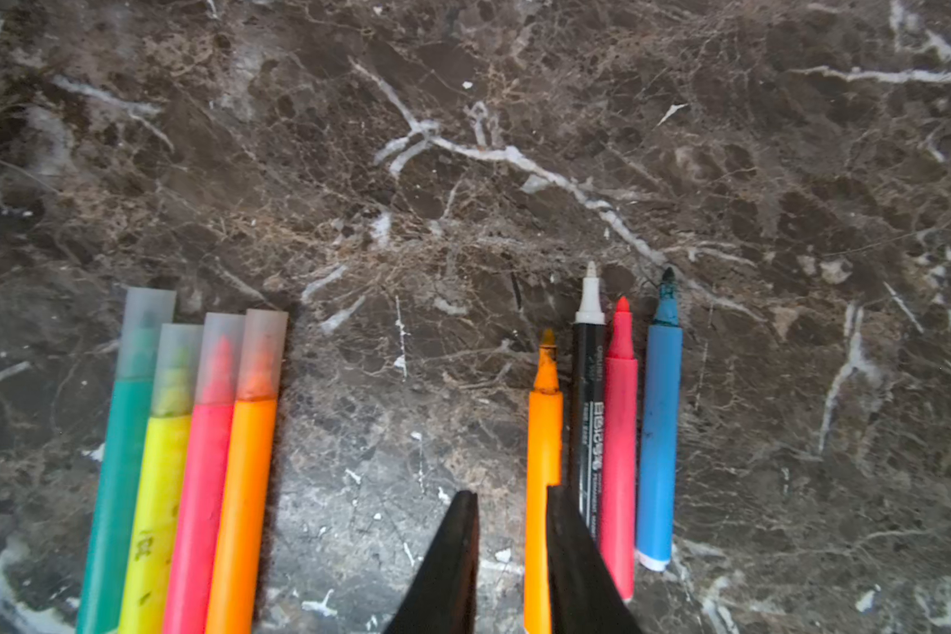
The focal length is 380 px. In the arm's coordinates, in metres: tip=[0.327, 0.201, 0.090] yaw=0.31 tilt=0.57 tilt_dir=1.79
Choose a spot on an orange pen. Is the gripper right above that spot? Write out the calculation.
Orange pen: at (233, 588)
Spot straight below the gripper: (503, 432)
Gap right in the image ≈ -0.109 m
Gap up in the image ≈ -0.055 m
Image right, in the arm's axes = (cos(yaw), sin(yaw)) = (cos(0.31), sin(0.31)) = (0.952, 0.305)
Image up, in the arm's axes = (-sin(yaw), cos(yaw)) = (-0.305, 0.952)
Move = gap right × image right + gap up × image up = -0.109 × (0.952, 0.305) + (-0.055) × (-0.305, 0.952) = (-0.087, -0.086) m
Target = tip + move = (0.327, 0.201) + (-0.087, -0.086) = (0.240, 0.115) m
Length of the move = √((-0.087)² + (-0.086)²) = 0.122 m
Lined up (within 0.02 m)? 0.122 ≥ 0.02, so no
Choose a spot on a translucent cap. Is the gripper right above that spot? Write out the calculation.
Translucent cap: at (150, 304)
Spot straight below the gripper: (503, 432)
Gap right in the image ≈ -0.149 m
Gap up in the image ≈ 0.052 m
Image right, in the arm's axes = (cos(yaw), sin(yaw)) = (cos(0.31), sin(0.31)) = (0.952, 0.305)
Image up, in the arm's axes = (-sin(yaw), cos(yaw)) = (-0.305, 0.952)
Move = gap right × image right + gap up × image up = -0.149 × (0.952, 0.305) + 0.052 × (-0.305, 0.952) = (-0.158, 0.004) m
Target = tip + move = (0.327, 0.201) + (-0.158, 0.004) = (0.169, 0.205) m
Length of the move = √((-0.158)² + 0.004²) = 0.158 m
Lined up (within 0.02 m)? 0.158 ≥ 0.02, so no
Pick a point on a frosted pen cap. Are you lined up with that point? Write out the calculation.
Frosted pen cap: at (181, 336)
Spot straight below the gripper: (503, 432)
Gap right in the image ≈ -0.135 m
Gap up in the image ≈ 0.039 m
Image right, in the arm's axes = (cos(yaw), sin(yaw)) = (cos(0.31), sin(0.31)) = (0.952, 0.305)
Image up, in the arm's axes = (-sin(yaw), cos(yaw)) = (-0.305, 0.952)
Move = gap right × image right + gap up × image up = -0.135 × (0.952, 0.305) + 0.039 × (-0.305, 0.952) = (-0.140, -0.004) m
Target = tip + move = (0.327, 0.201) + (-0.140, -0.004) = (0.187, 0.197) m
Length of the move = √((-0.140)² + (-0.004)²) = 0.140 m
Lined up (within 0.02 m)? 0.140 ≥ 0.02, so no
